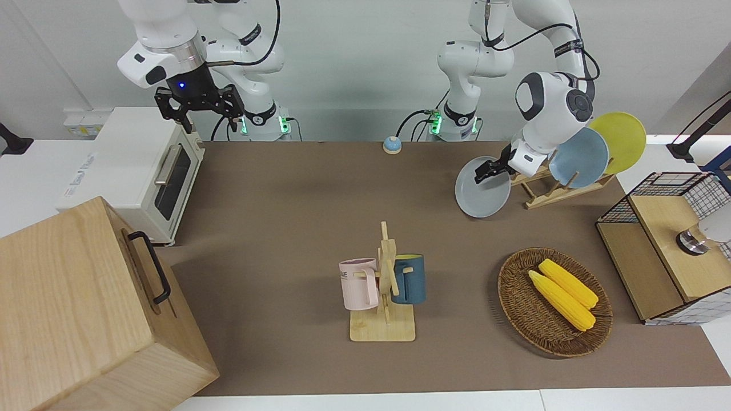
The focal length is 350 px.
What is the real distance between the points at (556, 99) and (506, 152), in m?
0.185
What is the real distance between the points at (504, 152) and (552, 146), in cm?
12.5
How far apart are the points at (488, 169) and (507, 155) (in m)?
0.060
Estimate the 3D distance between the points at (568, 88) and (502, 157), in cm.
22.4
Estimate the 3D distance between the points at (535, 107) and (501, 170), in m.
0.210
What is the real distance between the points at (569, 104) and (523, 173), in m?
0.179
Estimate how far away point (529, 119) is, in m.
0.808
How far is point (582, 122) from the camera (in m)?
0.728
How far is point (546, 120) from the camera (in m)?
0.763
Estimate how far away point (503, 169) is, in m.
0.944
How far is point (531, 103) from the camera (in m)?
0.786
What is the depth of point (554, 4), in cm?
78.4
